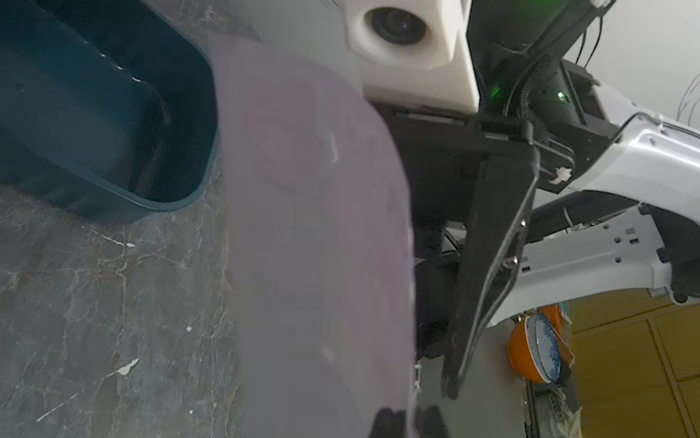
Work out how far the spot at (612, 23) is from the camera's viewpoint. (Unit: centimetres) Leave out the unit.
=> 58.5
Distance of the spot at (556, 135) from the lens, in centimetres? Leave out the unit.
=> 27.3
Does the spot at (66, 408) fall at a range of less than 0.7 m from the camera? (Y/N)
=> Y
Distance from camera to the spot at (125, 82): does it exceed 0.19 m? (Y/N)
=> Y
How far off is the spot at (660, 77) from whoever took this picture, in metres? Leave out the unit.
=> 0.625
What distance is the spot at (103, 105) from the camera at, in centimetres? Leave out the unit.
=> 41.1
